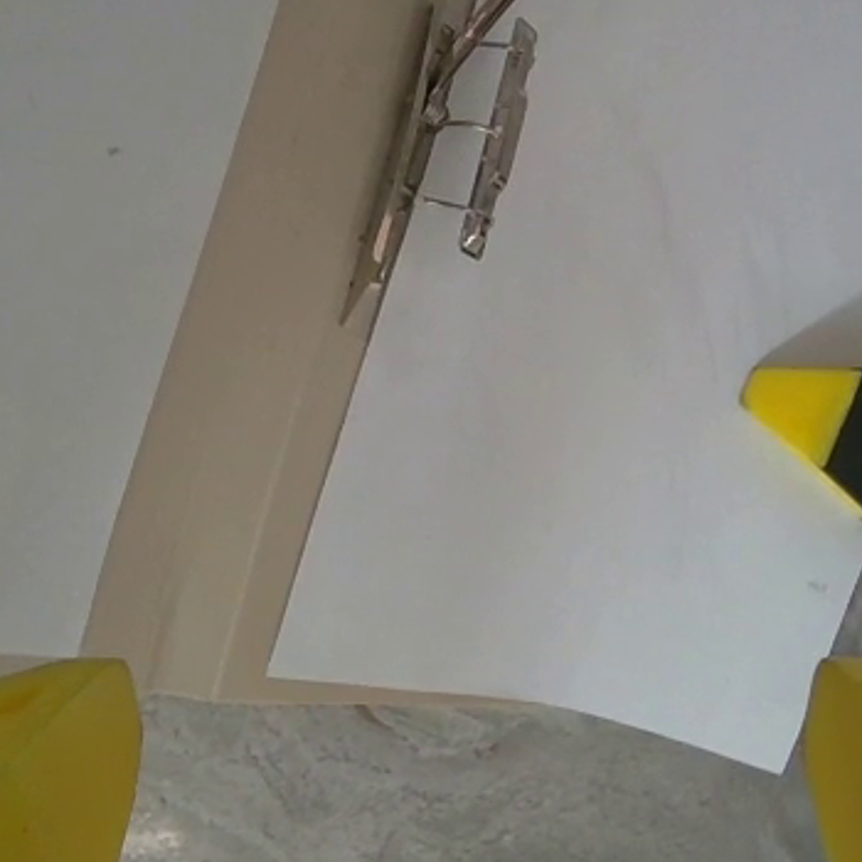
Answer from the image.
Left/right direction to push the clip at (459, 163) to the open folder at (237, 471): left.
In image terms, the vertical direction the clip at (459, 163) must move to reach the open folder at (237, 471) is down.
